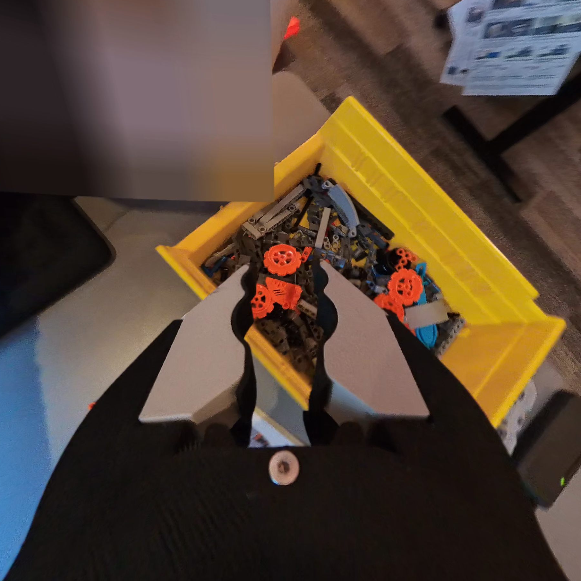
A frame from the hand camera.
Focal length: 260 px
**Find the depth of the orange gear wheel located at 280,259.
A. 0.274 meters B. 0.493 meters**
A

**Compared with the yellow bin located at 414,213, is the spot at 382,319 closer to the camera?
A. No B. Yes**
B

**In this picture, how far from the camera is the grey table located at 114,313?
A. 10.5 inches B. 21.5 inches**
A

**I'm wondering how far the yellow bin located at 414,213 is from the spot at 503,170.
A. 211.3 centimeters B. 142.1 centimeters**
B

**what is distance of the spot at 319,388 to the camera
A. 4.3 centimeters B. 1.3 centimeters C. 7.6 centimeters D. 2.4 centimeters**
C

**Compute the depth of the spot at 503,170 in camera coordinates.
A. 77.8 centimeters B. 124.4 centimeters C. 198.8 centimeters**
B

